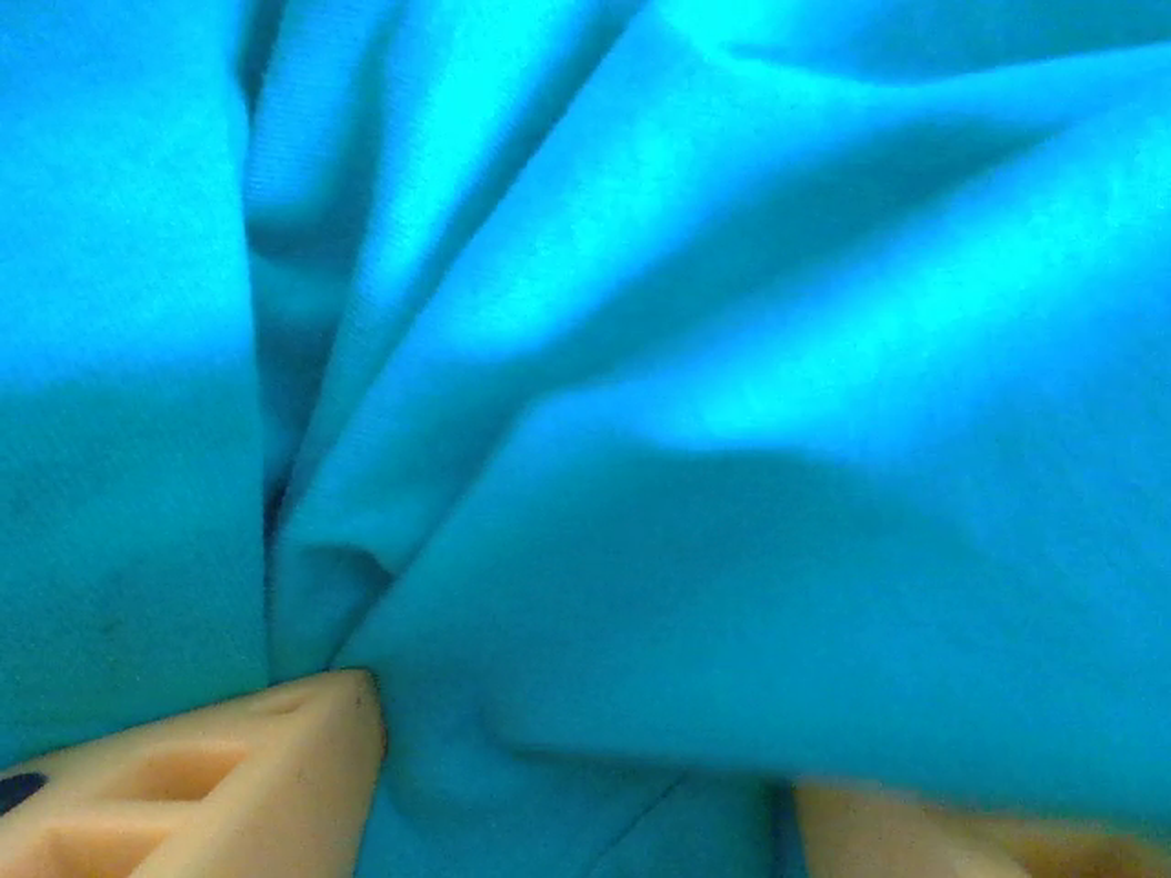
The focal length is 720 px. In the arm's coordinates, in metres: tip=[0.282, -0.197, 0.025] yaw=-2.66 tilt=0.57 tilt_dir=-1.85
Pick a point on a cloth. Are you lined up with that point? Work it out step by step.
Cloth: at (661, 383)
Where the gripper would land: (579, 707)
Gap right in the image ≈ -0.002 m
Gap up in the image ≈ 0.041 m
Image right, in the arm's axes = (cos(yaw), sin(yaw)) = (cos(-2.66), sin(-2.66)) = (-0.886, -0.463)
Image up, in the arm's axes = (-sin(yaw), cos(yaw)) = (0.463, -0.886)
Move = gap right × image right + gap up × image up = -0.002 × (-0.886, -0.463) + 0.041 × (0.463, -0.886) = (0.021, -0.035) m
Target = tip + move = (0.282, -0.197) + (0.021, -0.035) = (0.303, -0.232) m
Length of the move = √(0.021² + (-0.035)²) = 0.041 m
Lined up (within 0.02 m)? 0.041 ≥ 0.02, so no
